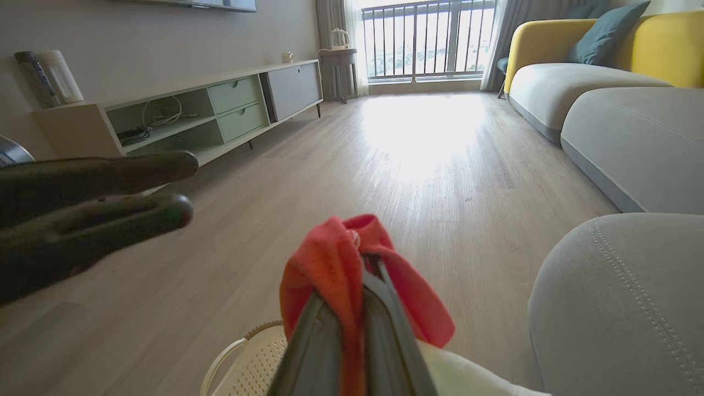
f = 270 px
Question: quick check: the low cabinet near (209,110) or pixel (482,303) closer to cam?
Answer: pixel (482,303)

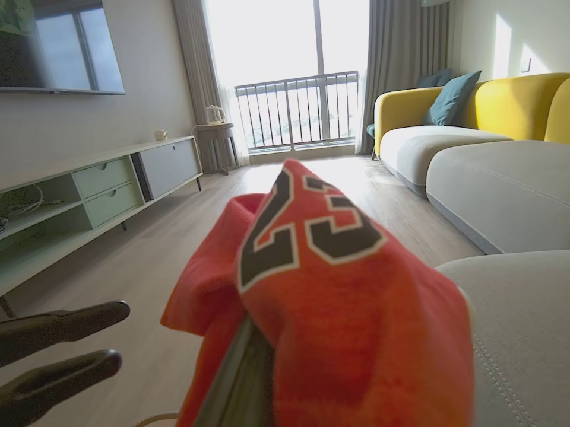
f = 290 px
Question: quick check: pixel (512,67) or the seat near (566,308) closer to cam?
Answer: seat near (566,308)

